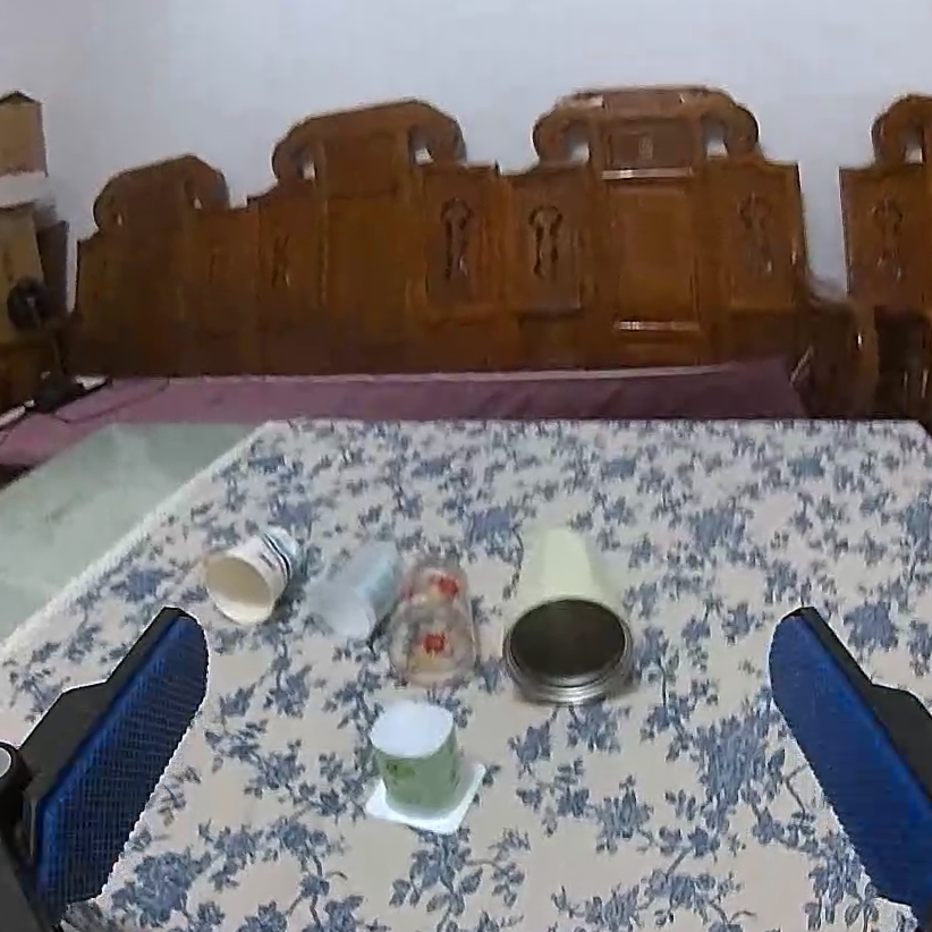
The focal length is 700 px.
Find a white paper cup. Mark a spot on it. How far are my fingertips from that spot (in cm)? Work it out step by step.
Where the fingertips would meet: at (493, 616), depth ≈ 12.9 cm
White paper cup: at (243, 577), depth ≈ 58.3 cm
Ahead = object depth − fingertip depth = 58.3 − 12.9 = 45.4 cm
Right of the fingertips ≈ -21.8 cm
Down from the fingertips ≈ 10.0 cm
Total distance = √(ahead² + right² + down²) = √(45.4² + (-21.8)² + 10.0²) = 51.3 cm
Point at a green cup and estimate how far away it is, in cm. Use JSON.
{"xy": [413, 736], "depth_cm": 37.5}
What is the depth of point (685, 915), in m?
0.295
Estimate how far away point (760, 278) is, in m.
1.467
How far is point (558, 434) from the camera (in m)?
0.946
